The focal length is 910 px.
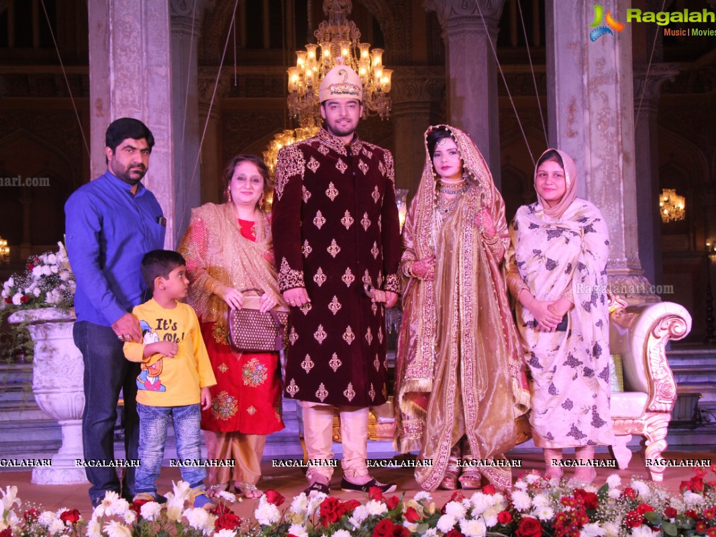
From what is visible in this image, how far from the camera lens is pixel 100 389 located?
140 inches

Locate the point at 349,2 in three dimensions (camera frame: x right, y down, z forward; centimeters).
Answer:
(-9, -281, 959)

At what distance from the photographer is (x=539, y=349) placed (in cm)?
444

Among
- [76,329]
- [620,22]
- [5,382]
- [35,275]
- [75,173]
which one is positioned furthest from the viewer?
[75,173]

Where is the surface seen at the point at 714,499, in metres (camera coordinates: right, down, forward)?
(1.12, 0.72, 2.87)

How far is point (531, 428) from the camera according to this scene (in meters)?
4.46

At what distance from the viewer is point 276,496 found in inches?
108

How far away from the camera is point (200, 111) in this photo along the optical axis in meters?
12.6

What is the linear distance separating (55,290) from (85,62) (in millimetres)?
12198

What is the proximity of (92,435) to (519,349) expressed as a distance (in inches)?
78.9

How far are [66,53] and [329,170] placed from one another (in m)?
13.6

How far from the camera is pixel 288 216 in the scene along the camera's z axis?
414cm

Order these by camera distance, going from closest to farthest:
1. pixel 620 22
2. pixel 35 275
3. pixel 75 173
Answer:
1. pixel 35 275
2. pixel 620 22
3. pixel 75 173

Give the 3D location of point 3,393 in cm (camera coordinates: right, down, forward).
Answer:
(-292, 103, 745)

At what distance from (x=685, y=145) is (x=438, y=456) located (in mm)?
15475

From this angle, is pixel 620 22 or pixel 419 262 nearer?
pixel 419 262

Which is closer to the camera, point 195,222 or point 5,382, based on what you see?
point 195,222

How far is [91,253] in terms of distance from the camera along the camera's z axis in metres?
3.54

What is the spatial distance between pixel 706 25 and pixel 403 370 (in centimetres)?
1363

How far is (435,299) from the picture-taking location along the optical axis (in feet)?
14.4

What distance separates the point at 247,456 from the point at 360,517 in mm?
1691

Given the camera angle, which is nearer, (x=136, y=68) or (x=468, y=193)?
(x=468, y=193)

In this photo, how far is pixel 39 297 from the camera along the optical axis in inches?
207
